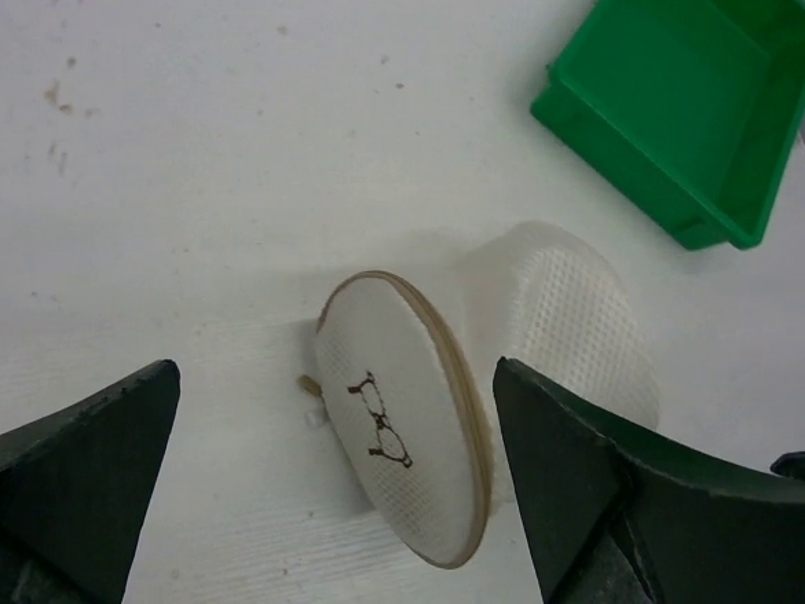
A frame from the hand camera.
The distance between the lens and the small dark bra drawing at x=390, y=446 is 29 cm.
From the hand's current position, the small dark bra drawing at x=390, y=446 is to the right.
